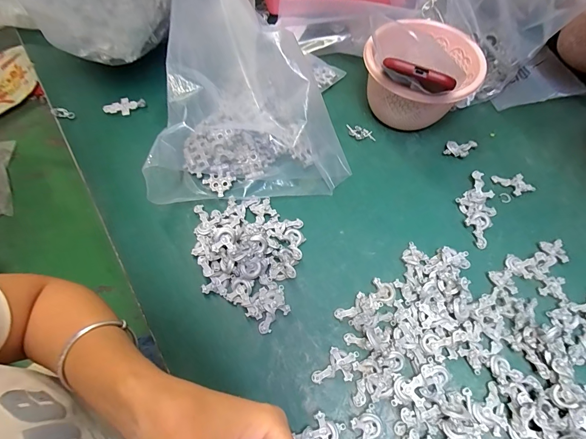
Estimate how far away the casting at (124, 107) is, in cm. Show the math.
Endpoints: (106, 114), (142, 99)
True size ≈ 5.8 cm
Size in the image = √((142 - 106)² + (114 - 99)²) = 39 px
Focal length ≈ 320 px
Depth = focal length · true size / size in the image = 320 · 5.8 / 39 = 47.6 cm
